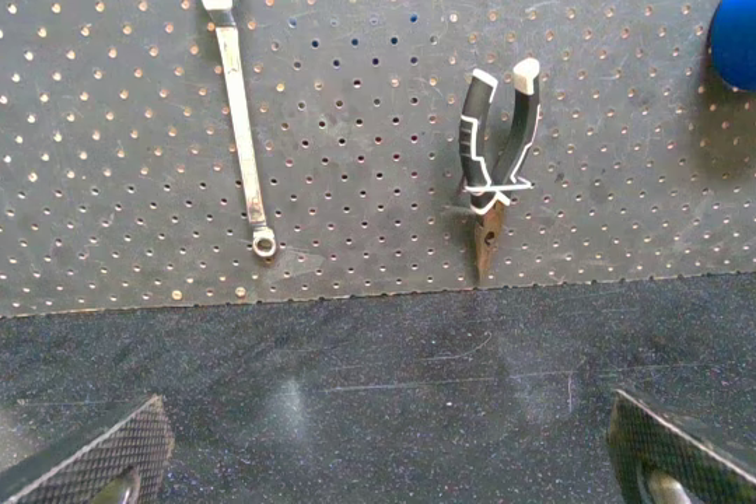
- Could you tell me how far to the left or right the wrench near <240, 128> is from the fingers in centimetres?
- 11.0 cm left
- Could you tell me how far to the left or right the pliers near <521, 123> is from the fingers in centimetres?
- 7.9 cm right
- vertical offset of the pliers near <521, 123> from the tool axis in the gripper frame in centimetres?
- 1.8 cm up
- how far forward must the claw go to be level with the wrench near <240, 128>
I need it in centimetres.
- ~23.9 cm
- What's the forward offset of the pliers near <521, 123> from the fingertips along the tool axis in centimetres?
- ~23.7 cm
